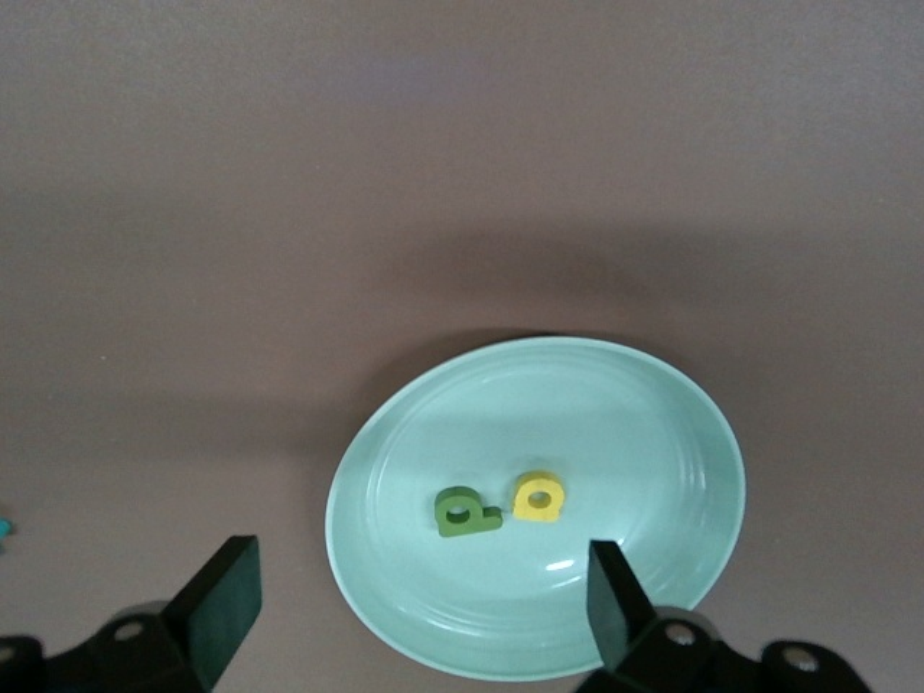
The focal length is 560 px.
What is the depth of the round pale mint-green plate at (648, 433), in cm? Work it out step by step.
True span ≈ 19.5 cm
Opposite edges: (357, 614), (710, 398)
Span in pixels = √((710 - 357)² + (614 - 398)²) = 414 px
Distance from the camera = focal length · true span / span in pixels = 560 · 19.5 / 414 = 26.4 cm
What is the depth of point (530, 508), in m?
0.275
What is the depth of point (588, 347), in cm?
23.8
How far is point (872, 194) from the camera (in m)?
0.241
